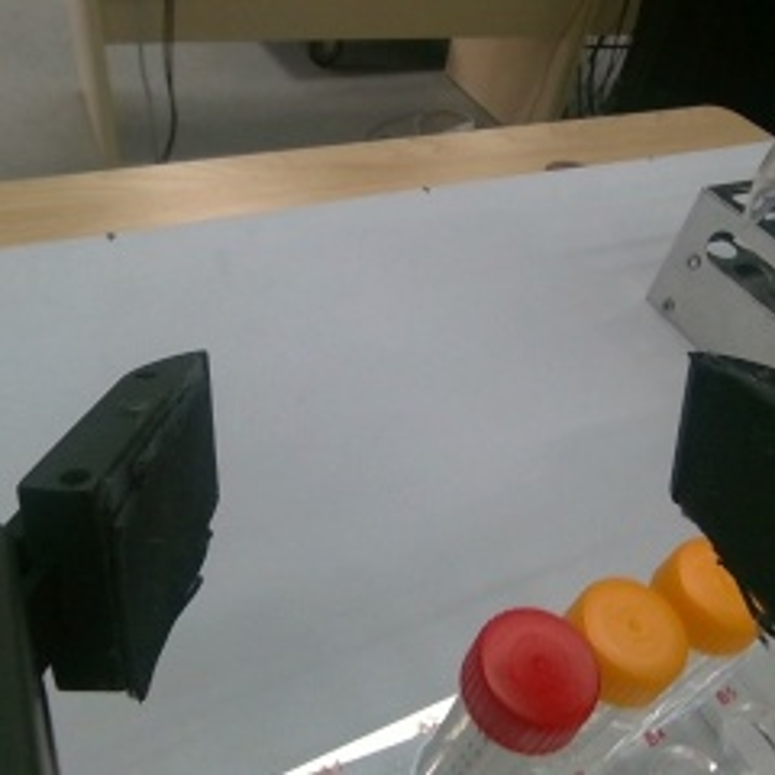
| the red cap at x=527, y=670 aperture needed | 20 millimetres |
